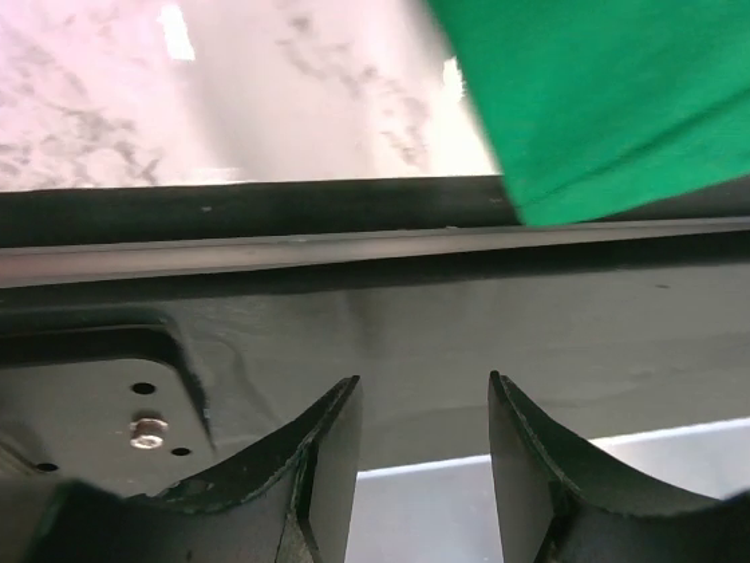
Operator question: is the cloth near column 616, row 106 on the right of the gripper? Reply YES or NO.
YES
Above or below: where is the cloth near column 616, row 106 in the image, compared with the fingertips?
Above
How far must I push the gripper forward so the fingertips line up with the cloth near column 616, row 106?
About 0.024 meters
